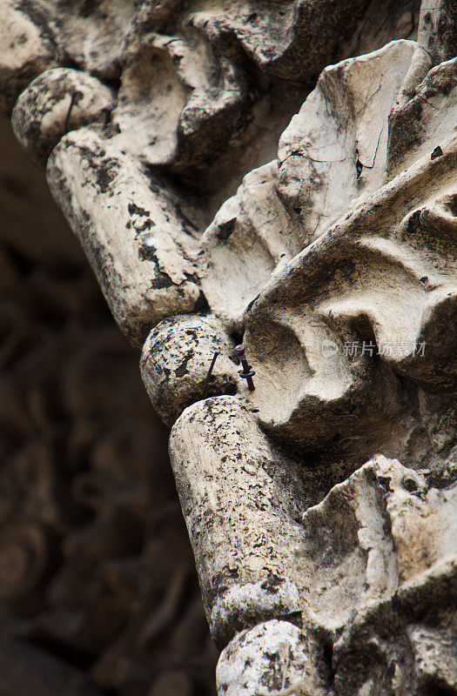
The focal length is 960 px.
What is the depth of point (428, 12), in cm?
67.4
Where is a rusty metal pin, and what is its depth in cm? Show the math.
Location: (209, 374)
Opposite edges: (203, 397), (216, 351)
Apparent size = sqrt((216 - 203)**2 + (397 - 351)**2) = 48 px
Real size ~ 3.5 cm
Depth = focal length * real size / apparent size = 960 * 3.5 / 48 = 70.0 cm
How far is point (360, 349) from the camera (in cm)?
63.9
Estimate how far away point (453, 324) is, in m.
0.574
